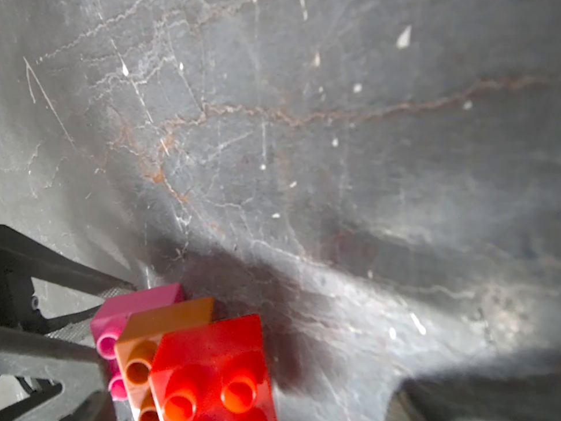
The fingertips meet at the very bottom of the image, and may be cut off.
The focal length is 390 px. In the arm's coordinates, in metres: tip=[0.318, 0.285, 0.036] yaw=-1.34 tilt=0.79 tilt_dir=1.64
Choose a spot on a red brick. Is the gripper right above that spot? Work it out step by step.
Red brick: at (215, 394)
Spot straight below the gripper: (320, 355)
Error right in the picture ≈ -0.017 m
Error up in the picture ≈ -0.008 m
Picture right, in the arm's axes = (cos(yaw), sin(yaw)) = (cos(-1.34), sin(-1.34)) = (0.229, -0.973)
Picture up, in the arm's axes = (-sin(yaw), cos(yaw)) = (0.973, 0.229)
Move = error right × picture right + error up × picture up = -0.017 × (0.229, -0.973) + (-0.008) × (0.973, 0.229) = (-0.012, 0.015) m
Goal = tip + move = (0.318, 0.285) + (-0.012, 0.015) = (0.306, 0.300) m
Length of the move = √((-0.012)² + 0.015²) = 0.019 m
Lined up (within 0.02 m)? 0.019 < 0.02, so yes
